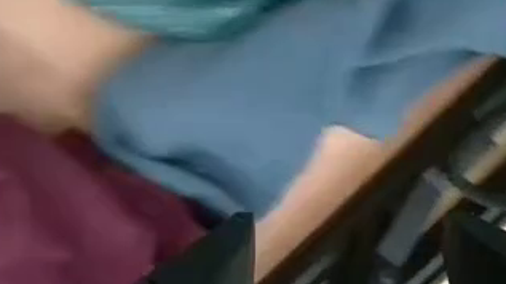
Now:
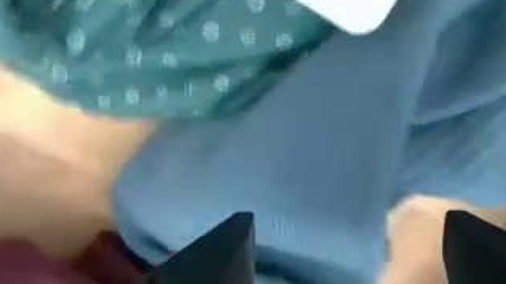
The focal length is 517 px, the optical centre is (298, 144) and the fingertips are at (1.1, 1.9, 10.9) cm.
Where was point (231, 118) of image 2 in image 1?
[221, 42]
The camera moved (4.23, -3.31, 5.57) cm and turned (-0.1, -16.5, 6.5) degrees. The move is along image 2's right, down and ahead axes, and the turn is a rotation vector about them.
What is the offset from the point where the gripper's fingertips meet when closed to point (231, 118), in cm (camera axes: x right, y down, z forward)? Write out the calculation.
Same point in image 1: (221, 42)
Lens distortion: small
Without the rotation = (221, 42) rotated by (0.1, 16.5, -6.5) degrees = (359, 42)
Disparity in x = 359 - 231 = 128 px
Pixels from centre = 359 - 298 = 61 px
Depth = (focal length · move right - pixels from centre · move ahead) / disparity = (517 · 4.23 - 61 · 5.57) / 128 = (2186.91 - 339.77) / 128 = 1847.14 / 128 = 14.4 cm
Right of the camera = (x - centre x) · depth / focal length = (231 - 298) · 14.4 / 517 = -1.9 cm
Down from the camera = (y - centre y) · depth / focal length = (118 - 144) · 14.4 / 517 = -0.7 cm
Offset = (right, down, depth) - fingertips = (-1.9, -0.7, 14.4) - (1.1, 1.9, 10.9) = (-3.0, -2.6, 3.5) cm
If I closed now, would that point be between the fingertips? no
